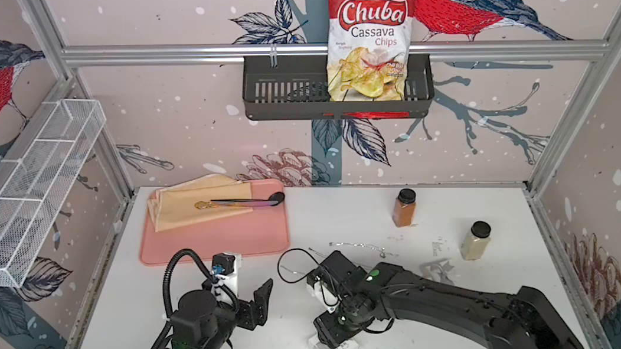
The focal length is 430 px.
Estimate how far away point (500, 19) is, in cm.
92.1
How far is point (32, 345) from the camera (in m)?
0.876
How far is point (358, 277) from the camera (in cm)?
72.8
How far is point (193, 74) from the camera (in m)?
1.016
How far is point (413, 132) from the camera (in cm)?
115.0
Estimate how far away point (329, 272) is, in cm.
73.5
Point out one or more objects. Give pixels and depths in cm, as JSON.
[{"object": "pale spice jar", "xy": [473, 247], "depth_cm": 102.4}, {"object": "iridescent black spoon", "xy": [278, 198], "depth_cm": 118.7}, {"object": "beige cloth", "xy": [172, 207], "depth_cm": 118.5}, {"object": "Chuba cassava chips bag", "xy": [370, 18], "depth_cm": 84.5}, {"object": "black wire basket", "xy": [277, 87], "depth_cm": 95.5}, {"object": "white mesh shelf", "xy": [28, 188], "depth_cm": 80.1}]
